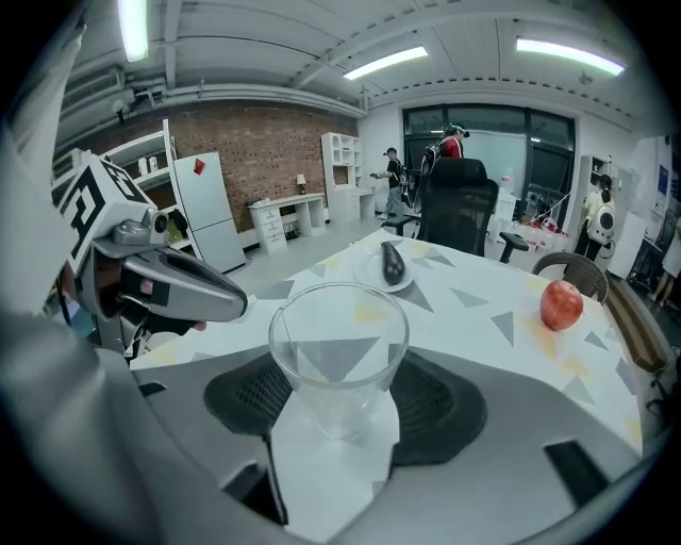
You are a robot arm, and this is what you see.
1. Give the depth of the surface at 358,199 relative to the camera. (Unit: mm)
3285mm
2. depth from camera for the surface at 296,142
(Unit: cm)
252.2cm
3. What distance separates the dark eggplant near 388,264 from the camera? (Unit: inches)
11.2in
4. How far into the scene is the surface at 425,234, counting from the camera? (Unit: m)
1.014m
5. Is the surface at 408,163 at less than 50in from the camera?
nope
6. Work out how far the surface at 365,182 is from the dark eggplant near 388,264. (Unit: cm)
417.7cm
